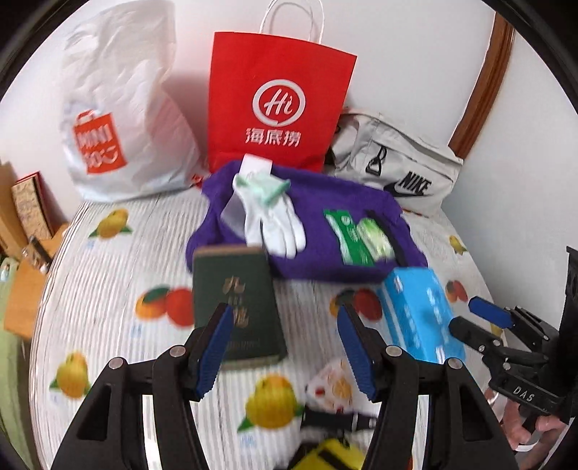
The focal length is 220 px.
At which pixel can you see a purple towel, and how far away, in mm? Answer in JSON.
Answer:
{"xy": [325, 231], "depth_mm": 354}

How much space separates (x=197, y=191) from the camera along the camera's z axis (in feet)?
1.182

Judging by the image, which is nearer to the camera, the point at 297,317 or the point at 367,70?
the point at 297,317

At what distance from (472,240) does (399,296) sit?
0.549 meters

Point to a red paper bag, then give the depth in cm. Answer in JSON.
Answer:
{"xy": [275, 101], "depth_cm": 29.7}

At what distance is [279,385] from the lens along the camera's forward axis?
8.18 inches

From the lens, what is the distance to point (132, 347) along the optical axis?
0.191 meters

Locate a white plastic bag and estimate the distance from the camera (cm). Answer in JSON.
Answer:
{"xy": [119, 119], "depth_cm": 18.3}

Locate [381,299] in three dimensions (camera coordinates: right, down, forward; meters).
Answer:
(0.138, 0.069, 0.295)

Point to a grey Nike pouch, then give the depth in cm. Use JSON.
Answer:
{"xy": [401, 170], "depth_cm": 38.7}

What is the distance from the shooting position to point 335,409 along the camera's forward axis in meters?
0.197

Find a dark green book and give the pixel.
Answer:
(235, 300)

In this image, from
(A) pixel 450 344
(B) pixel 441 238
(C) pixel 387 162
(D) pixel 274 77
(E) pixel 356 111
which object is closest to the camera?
(A) pixel 450 344

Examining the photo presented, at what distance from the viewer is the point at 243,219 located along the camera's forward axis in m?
0.283

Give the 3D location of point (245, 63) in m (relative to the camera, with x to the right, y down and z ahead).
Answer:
(-0.059, -0.276, 0.236)

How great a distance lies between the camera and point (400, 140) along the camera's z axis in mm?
357

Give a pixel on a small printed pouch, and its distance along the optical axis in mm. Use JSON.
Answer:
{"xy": [332, 387], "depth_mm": 214}

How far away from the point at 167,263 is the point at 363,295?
0.277 meters

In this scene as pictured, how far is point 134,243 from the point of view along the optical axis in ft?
0.892

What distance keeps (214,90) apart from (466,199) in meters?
0.768

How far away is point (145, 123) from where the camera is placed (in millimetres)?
206

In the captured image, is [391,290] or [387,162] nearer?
[391,290]
